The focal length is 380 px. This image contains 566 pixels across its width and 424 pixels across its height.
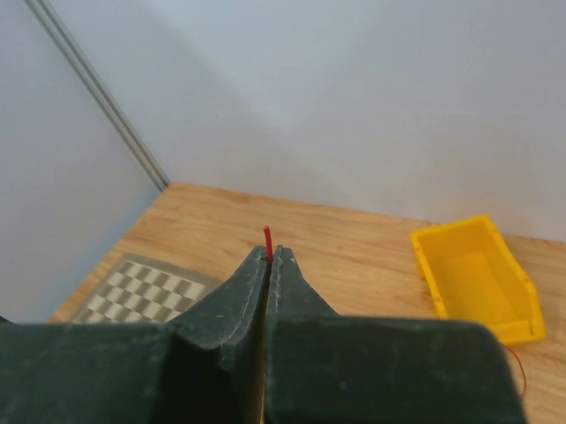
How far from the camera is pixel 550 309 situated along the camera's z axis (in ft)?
1.733

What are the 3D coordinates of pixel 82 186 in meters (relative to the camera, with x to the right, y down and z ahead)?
(-0.473, -0.060, 0.892)

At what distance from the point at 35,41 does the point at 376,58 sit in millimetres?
695

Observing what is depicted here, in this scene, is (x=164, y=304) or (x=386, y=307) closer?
(x=386, y=307)

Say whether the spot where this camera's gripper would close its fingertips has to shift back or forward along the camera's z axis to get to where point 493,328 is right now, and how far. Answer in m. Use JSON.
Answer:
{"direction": "forward", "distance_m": 0.341}

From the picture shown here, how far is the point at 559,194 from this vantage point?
0.537 meters

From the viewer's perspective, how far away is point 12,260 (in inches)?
31.11

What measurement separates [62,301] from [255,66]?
70.5 cm

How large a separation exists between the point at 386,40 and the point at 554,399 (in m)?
0.494

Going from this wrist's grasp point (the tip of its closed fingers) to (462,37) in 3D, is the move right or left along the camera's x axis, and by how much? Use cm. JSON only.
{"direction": "right", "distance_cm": 22.1}

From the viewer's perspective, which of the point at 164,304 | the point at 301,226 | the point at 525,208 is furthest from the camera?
the point at 301,226

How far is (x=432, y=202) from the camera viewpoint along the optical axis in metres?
0.664

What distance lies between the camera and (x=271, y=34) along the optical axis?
1.870 ft

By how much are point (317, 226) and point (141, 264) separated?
39.1 centimetres

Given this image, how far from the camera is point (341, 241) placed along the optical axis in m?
0.728

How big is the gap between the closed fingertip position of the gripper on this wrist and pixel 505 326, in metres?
0.468

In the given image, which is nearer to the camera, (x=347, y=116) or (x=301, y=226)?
(x=347, y=116)

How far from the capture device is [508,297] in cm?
54.7

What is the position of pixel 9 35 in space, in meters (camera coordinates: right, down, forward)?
(-0.532, -0.343, 0.728)

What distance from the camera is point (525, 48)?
1.399 ft

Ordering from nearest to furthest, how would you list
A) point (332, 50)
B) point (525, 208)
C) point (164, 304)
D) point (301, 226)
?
point (332, 50) < point (525, 208) < point (164, 304) < point (301, 226)

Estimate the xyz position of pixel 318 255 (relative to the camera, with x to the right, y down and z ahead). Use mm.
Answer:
(68, 83, 723)

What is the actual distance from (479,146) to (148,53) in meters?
0.614

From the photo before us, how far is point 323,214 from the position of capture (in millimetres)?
794

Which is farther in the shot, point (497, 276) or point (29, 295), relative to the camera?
point (29, 295)

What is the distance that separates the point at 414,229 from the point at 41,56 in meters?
0.829

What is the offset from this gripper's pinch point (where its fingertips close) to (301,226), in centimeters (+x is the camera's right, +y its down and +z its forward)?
(4.4, 1.3, 64.0)
